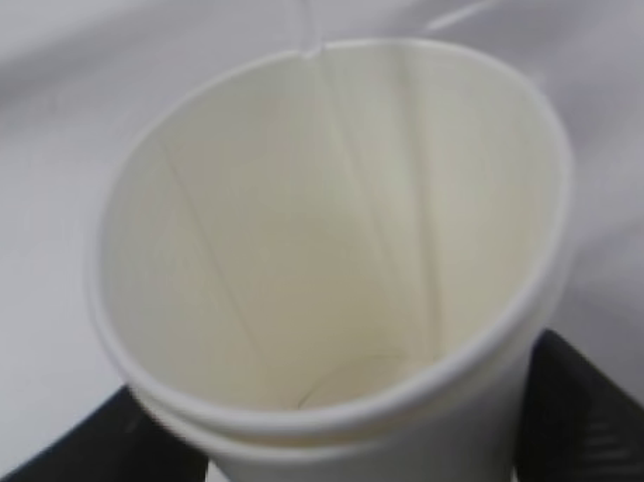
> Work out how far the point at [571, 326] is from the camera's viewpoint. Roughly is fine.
0.18 meters
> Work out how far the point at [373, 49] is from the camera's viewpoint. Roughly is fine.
0.12 meters
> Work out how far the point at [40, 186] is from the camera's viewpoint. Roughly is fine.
0.31 meters
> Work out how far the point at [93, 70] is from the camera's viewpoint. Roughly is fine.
0.39 meters
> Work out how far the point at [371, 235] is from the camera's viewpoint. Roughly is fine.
0.15 meters
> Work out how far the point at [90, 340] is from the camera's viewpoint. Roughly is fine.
0.23 meters
